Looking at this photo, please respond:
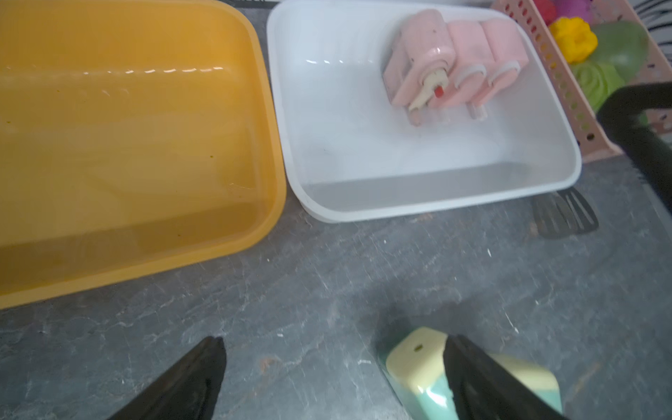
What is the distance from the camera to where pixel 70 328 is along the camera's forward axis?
0.21m

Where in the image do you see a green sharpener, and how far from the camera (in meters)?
(411, 364), 0.193 meters

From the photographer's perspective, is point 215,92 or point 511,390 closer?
point 511,390

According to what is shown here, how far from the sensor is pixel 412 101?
32.1 cm

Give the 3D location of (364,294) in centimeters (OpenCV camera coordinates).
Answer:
(3.1, 8.8, 26.6)

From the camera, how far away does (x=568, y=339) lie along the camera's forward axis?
0.991ft

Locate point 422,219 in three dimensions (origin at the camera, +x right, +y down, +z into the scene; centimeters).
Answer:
(11.0, 1.1, 30.6)

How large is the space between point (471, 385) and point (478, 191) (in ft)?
1.01

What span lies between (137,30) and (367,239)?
0.32 m

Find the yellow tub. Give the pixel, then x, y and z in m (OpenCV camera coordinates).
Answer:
(125, 144), at (-0.228, -0.067, 0.252)

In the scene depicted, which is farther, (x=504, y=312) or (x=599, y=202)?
(x=599, y=202)

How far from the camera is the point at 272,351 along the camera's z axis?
0.764 ft

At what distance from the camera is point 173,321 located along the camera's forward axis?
0.22 meters

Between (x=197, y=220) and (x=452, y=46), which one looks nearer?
(x=197, y=220)

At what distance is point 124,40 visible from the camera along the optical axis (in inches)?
9.60

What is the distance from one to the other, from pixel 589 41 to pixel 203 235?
0.57 metres

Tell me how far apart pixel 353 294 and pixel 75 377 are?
256mm

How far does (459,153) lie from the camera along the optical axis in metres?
0.34

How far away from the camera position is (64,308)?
0.21m
